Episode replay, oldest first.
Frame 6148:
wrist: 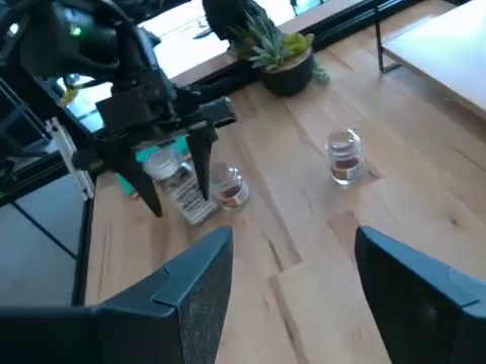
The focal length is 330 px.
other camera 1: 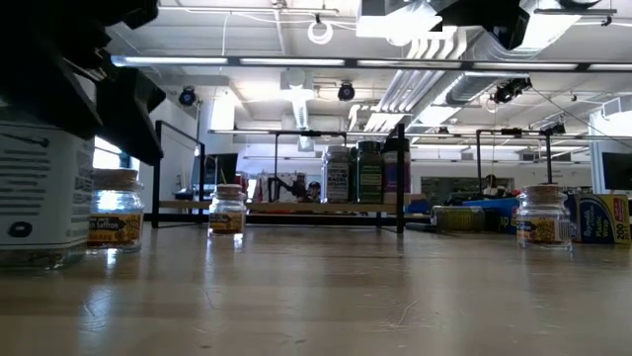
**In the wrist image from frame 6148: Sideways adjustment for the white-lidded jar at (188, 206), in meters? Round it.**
Maybe 0.11 metres to the left.

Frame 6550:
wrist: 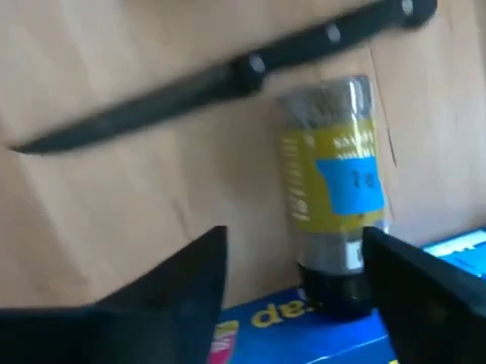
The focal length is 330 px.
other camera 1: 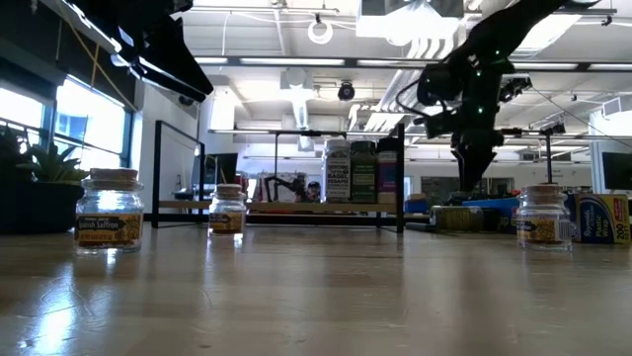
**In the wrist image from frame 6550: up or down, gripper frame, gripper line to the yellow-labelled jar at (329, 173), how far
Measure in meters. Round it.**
That's 0.01 metres up, gripper frame.

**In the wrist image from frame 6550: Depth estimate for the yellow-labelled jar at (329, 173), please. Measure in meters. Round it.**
I'd say 0.14 metres.

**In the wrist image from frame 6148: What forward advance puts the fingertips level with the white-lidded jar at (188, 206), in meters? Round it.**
Looks like 0.29 metres.

